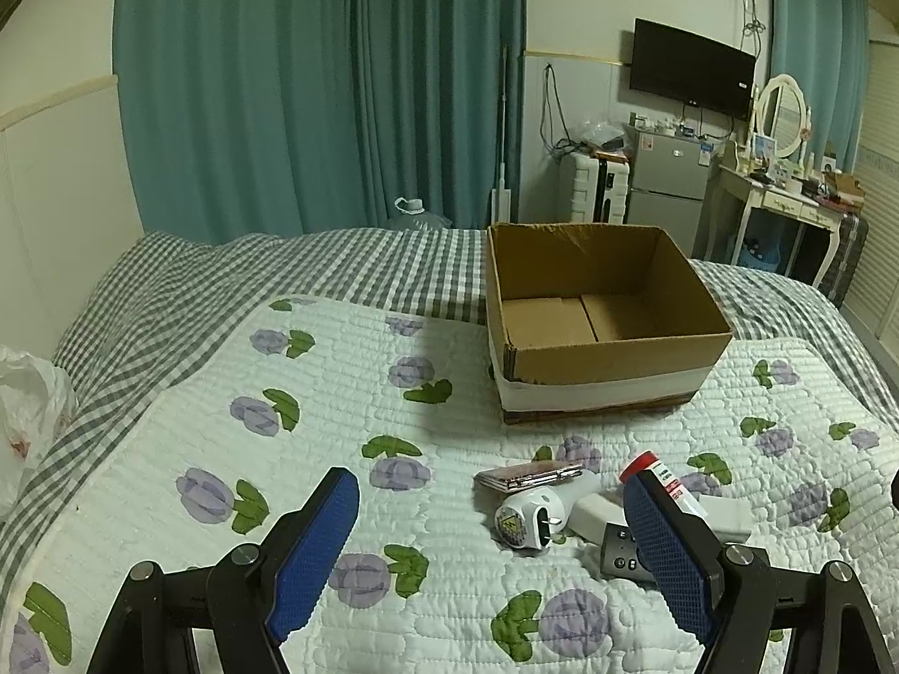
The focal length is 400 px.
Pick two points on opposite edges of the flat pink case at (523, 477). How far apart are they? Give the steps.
Physical size ≈ 8.9 cm
Edges: (479, 485), (584, 467)
Apparent size = √((584 - 479)² + (485 - 467)²) = 107 px
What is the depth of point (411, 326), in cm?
45.7
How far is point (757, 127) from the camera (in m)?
1.54
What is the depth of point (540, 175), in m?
2.05
